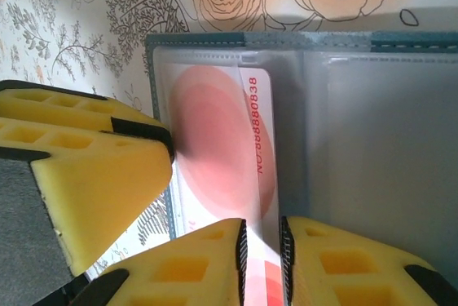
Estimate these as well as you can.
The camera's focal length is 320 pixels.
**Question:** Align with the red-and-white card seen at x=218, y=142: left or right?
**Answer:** Left.

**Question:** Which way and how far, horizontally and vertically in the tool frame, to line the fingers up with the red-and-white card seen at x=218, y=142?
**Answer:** Left by 14 mm; up by 21 mm.

